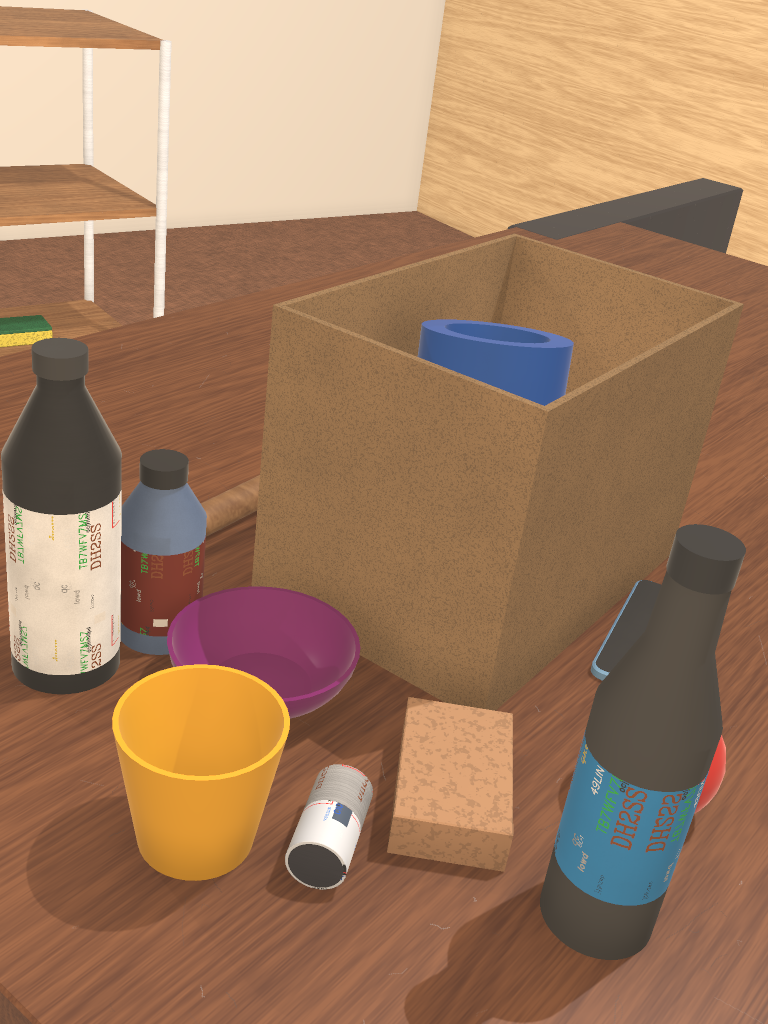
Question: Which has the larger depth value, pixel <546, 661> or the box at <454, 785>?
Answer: pixel <546, 661>

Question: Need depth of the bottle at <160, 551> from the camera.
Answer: 70.0 centimeters

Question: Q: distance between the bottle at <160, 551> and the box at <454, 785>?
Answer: 23.2 centimeters

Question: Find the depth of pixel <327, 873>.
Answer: 57.8 centimeters

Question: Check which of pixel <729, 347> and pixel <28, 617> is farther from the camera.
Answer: pixel <729, 347>

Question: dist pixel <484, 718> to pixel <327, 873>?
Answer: 14.8 centimeters

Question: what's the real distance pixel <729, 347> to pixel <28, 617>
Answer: 53.8 centimeters

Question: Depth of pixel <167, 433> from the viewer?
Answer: 102.0 centimeters

